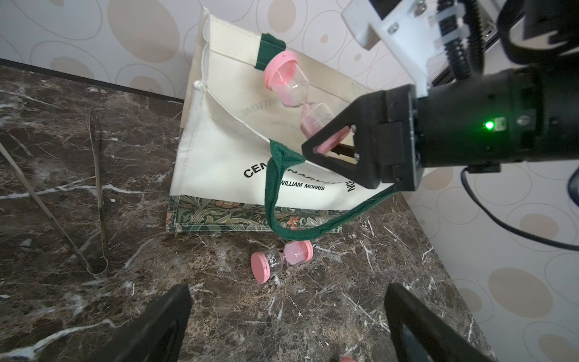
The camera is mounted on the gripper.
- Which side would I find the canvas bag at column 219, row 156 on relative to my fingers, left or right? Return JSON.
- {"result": "left"}
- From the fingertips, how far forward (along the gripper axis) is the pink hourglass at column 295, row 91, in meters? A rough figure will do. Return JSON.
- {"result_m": 0.19}
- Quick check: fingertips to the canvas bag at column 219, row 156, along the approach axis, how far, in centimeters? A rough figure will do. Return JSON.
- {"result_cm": 14}
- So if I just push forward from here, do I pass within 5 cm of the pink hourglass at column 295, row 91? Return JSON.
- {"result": false}
